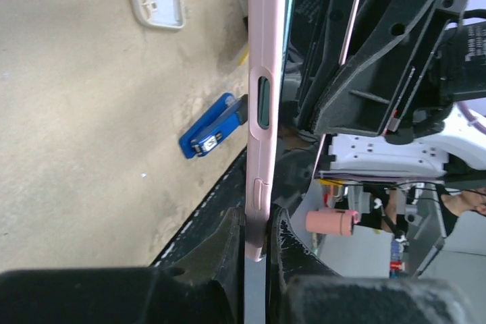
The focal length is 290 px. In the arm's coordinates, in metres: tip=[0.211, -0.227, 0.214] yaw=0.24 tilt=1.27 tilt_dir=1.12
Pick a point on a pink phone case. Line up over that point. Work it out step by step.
Pink phone case: pixel (266, 16)
Spot straight below the gripper: (36, 194)
Offset right in the picture ≈ -0.060 m (as if seen from straight overhead; perspective puts the point's pixel right of the landing spot)
Offset up in the picture ≈ 0.066 m
Picture right, in the arm's axes = (cos(yaw), sin(yaw)) = (cos(0.24), sin(0.24)) = (0.971, 0.238)
Picture up, in the arm's axes = (-sin(yaw), cos(yaw)) = (-0.238, 0.971)
Move = offset right · picture right + offset up · picture up = -0.060 · (0.971, 0.238) + 0.066 · (-0.238, 0.971) = (-0.074, 0.050) m
Target = tip + move = (0.211, -0.227) + (-0.074, 0.050) = (0.137, -0.177) m
Distance to move = √((-0.074)² + 0.050²) = 0.089 m
Lined up before moving (within 0.02 m)? 0.089 ≥ 0.02, so no
